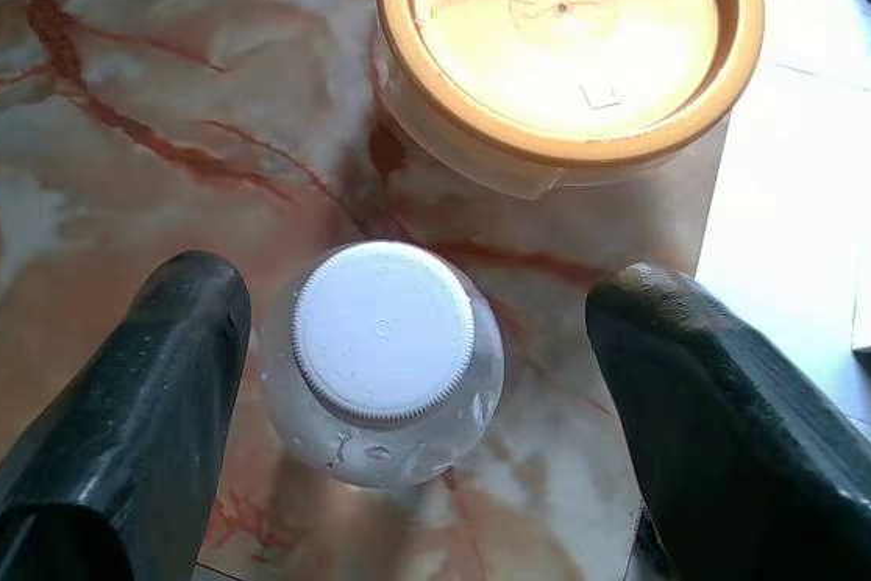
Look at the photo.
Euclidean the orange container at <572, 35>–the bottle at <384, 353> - 15 centimetres
